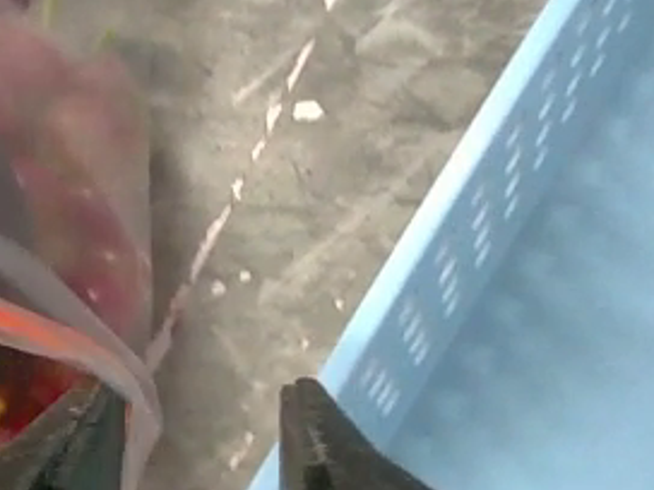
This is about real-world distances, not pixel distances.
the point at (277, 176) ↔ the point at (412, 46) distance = 56 millimeters
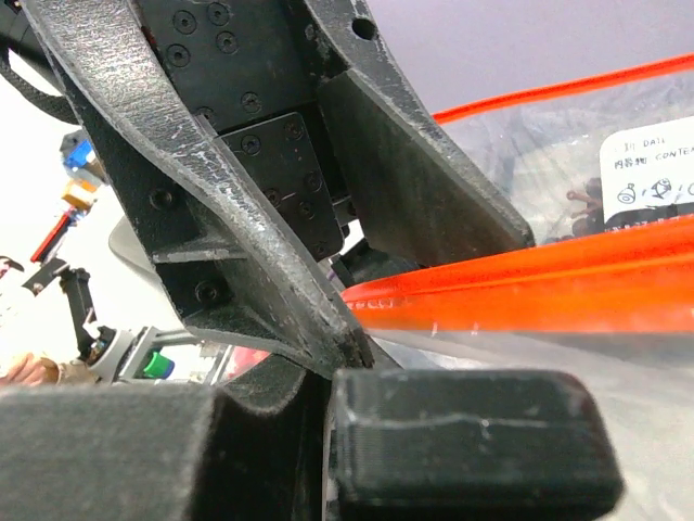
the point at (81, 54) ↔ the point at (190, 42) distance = 33 millimeters
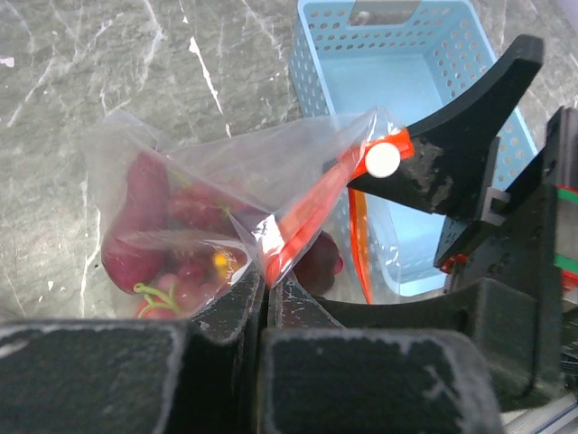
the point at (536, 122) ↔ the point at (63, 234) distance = 590 millimeters
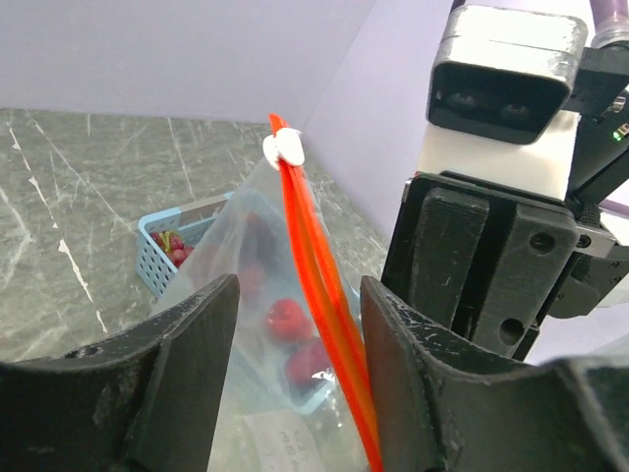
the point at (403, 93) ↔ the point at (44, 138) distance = 675 millimeters
